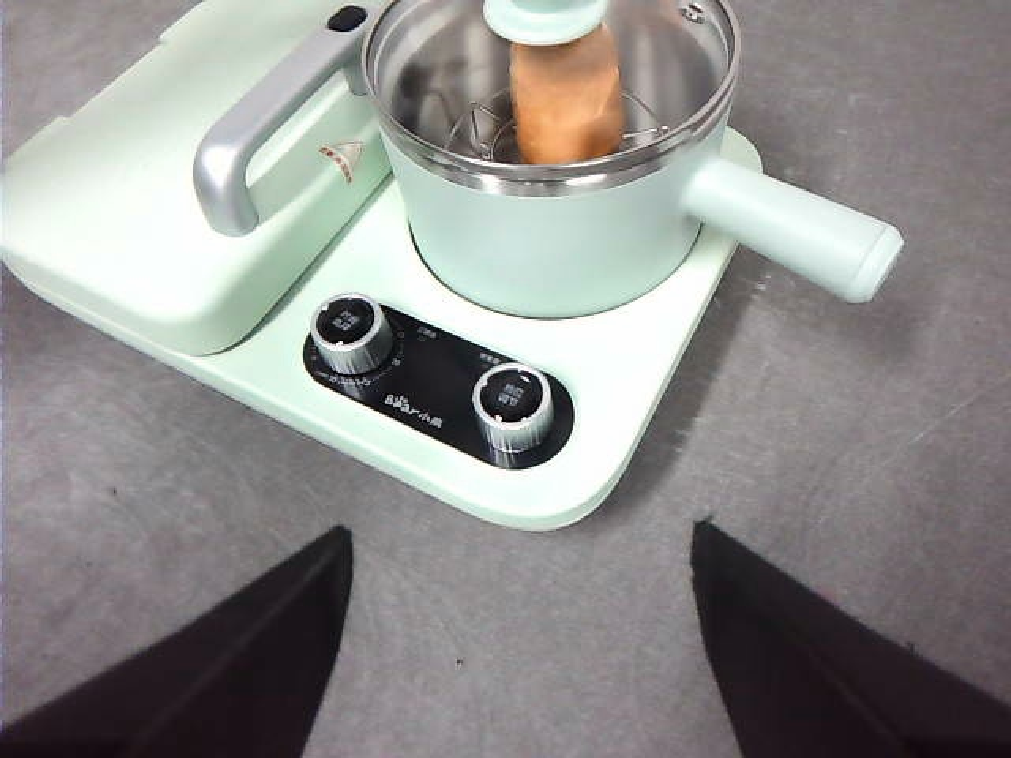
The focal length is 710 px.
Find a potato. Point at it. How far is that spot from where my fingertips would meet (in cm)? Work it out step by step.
Where the fingertips would meet: pixel (523, 547), depth ≈ 12.3 cm
Potato: pixel (566, 97), depth ≈ 29.7 cm
Ahead = object depth − fingertip depth = 29.7 − 12.3 = 17.4 cm
Right of the fingertips ≈ 1.9 cm
Down from the fingertips ≈ -14.6 cm
Distance = √(ahead² + right² + down²) = √(17.4² + 1.9² + (-14.6)²) = 22.8 cm
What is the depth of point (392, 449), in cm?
30.8
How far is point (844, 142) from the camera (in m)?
0.465
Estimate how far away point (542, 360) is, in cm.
32.7
